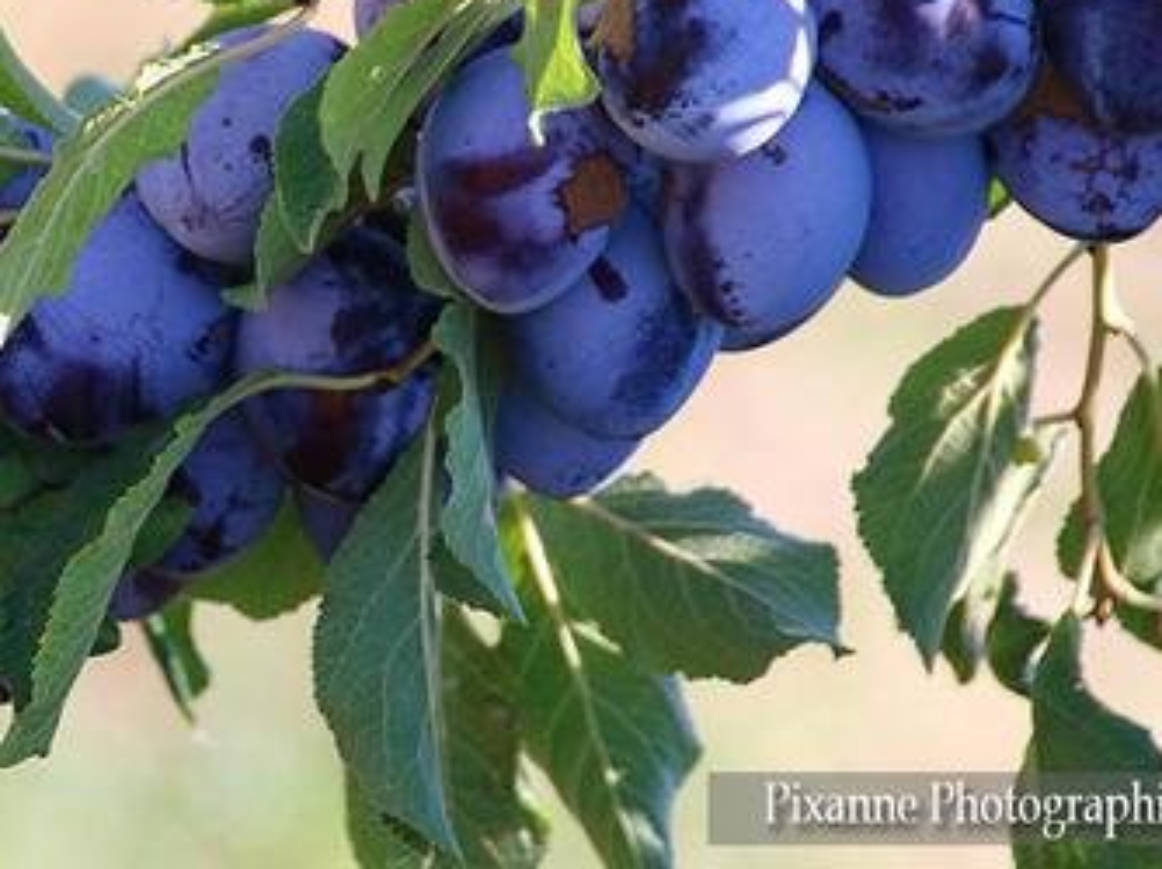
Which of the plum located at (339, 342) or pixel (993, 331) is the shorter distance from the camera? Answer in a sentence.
The plum located at (339, 342) is the nearer one.
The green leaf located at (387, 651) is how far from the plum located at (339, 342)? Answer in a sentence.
The distance is about 51 mm.
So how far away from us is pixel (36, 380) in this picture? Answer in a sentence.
The camera is 440 mm from pixel (36, 380).
